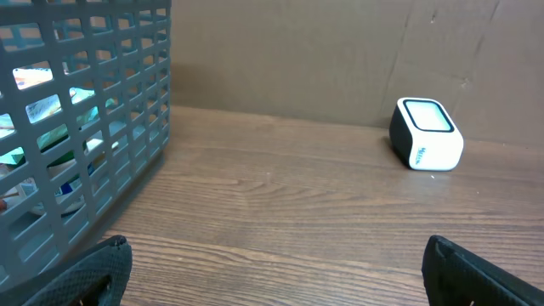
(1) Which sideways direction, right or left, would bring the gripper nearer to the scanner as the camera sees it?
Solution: right
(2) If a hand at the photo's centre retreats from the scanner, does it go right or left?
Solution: left
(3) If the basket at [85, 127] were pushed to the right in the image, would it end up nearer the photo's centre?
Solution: yes
